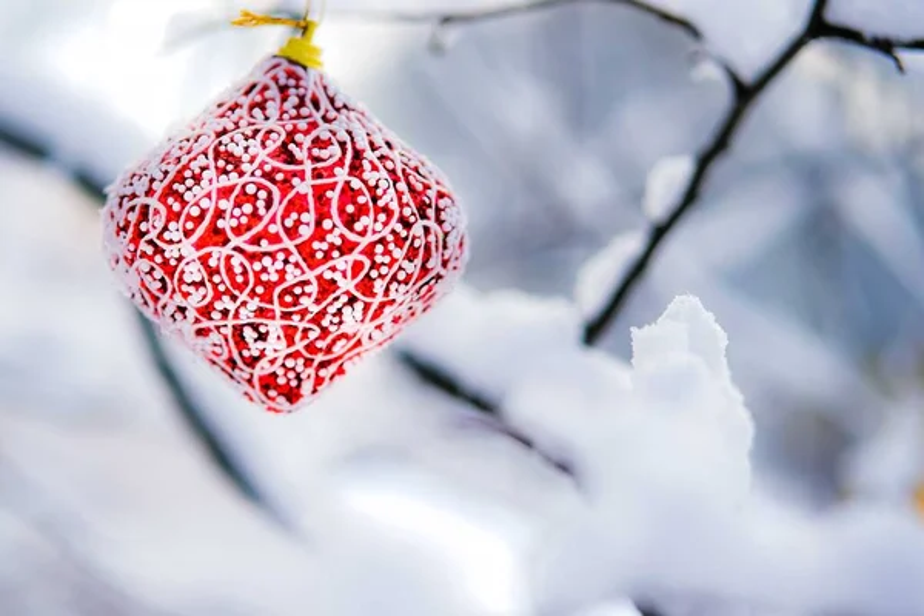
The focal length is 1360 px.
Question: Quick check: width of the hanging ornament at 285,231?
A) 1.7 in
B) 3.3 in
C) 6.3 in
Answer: B)

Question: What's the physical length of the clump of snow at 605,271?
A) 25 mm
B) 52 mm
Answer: A)

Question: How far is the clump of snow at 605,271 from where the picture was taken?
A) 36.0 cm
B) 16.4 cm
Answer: A)

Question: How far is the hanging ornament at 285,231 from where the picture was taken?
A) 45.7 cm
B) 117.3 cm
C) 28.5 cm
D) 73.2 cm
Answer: C)

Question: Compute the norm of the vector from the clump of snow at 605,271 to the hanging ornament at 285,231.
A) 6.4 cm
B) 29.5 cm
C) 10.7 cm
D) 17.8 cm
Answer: C)

